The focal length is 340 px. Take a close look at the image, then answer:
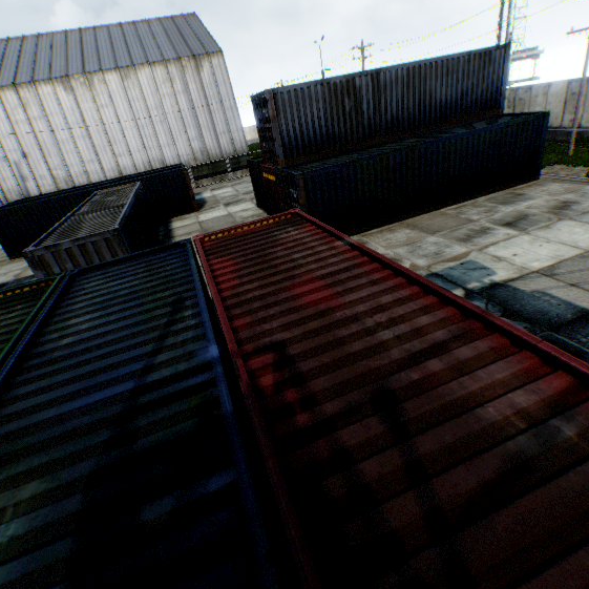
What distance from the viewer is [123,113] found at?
31.5 meters

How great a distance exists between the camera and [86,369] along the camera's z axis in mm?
3907

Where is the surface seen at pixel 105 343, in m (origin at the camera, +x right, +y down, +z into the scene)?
(-2.49, 0.65, 4.37)

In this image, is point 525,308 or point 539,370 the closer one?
point 539,370

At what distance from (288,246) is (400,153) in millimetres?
9705

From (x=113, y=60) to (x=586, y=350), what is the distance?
41.4 meters

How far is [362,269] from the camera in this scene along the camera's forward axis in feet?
16.1

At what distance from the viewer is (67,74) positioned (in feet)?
98.0

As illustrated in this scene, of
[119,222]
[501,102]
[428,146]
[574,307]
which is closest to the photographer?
[574,307]

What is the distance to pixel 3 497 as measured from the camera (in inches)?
102

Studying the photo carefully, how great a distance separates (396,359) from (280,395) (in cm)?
113

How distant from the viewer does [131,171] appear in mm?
32608

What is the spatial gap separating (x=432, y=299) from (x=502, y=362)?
3.78 feet

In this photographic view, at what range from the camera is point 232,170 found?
117ft

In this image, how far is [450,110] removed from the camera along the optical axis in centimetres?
1628

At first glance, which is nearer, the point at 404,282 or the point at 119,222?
the point at 404,282

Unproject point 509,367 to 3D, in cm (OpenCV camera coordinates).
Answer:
(180, 61, 287)

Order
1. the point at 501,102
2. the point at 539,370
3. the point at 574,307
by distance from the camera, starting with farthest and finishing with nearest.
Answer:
1. the point at 501,102
2. the point at 574,307
3. the point at 539,370

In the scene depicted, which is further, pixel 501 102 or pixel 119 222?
pixel 501 102

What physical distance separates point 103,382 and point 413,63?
1729cm

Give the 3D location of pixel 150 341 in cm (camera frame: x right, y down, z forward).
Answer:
(-183, 60, 423)

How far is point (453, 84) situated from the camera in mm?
15755

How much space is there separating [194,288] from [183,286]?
0.29 m
